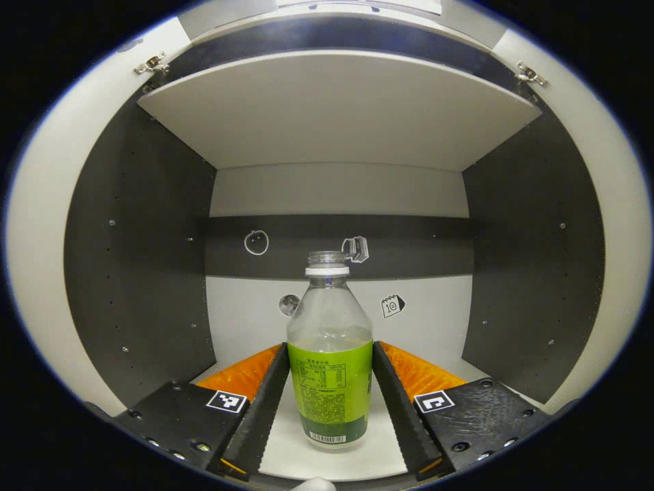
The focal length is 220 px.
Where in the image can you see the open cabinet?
(137,273)

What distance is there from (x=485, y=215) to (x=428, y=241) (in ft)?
0.384

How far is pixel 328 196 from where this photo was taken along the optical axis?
34.1 centimetres

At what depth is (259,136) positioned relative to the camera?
10.47 inches

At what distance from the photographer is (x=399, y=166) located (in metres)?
0.350

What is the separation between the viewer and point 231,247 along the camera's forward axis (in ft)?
1.089

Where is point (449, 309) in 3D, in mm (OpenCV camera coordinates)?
(219, 130, 329)

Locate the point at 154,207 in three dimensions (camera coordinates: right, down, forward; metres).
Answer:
(-0.215, -0.055, 0.206)

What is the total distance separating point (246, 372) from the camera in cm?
10.3

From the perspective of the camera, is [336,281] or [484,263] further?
[484,263]

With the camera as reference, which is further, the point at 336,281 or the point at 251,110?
the point at 251,110

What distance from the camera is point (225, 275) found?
1.077ft

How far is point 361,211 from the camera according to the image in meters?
0.340

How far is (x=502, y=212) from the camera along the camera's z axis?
24.7 cm

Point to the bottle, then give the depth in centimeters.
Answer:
(330, 354), 11.7 centimeters

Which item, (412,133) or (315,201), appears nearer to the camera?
(412,133)

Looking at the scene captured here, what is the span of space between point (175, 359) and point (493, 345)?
0.482 meters

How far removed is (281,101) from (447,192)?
1.064ft

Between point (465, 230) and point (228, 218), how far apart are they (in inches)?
16.43
